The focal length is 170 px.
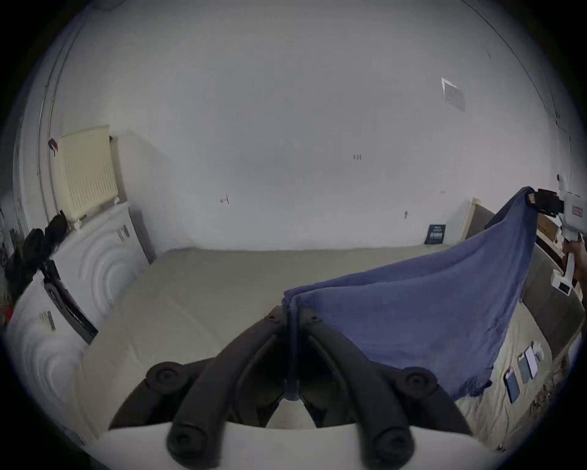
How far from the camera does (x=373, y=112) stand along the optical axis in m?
0.604

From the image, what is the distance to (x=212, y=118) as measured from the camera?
606 mm

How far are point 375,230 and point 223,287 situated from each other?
80.4 centimetres

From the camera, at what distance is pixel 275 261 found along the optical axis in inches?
31.64

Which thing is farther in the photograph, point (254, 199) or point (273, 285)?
point (254, 199)

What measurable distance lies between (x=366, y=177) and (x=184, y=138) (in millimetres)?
896

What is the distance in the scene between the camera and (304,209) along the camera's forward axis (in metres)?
0.826

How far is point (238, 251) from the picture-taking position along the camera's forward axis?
2.885ft

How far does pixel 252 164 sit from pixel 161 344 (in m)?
0.786

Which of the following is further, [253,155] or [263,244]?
[263,244]

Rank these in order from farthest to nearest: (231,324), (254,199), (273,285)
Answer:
1. (254,199)
2. (273,285)
3. (231,324)

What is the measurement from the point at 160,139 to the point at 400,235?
1.423 m

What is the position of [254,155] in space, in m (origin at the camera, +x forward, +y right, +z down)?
(0.703, -0.173, -0.352)

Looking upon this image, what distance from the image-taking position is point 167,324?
1.462 ft

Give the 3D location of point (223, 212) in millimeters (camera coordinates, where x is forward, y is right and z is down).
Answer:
(828, -357, -116)

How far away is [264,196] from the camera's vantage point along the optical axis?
79.3 centimetres

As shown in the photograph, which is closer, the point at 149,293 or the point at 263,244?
the point at 149,293

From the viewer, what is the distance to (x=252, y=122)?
0.631 metres

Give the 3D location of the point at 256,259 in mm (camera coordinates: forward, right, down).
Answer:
(820, -177, 115)

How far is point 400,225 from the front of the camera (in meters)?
0.876

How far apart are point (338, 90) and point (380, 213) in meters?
0.642

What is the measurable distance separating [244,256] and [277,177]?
0.416 metres

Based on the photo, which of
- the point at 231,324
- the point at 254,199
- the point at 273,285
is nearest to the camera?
the point at 231,324
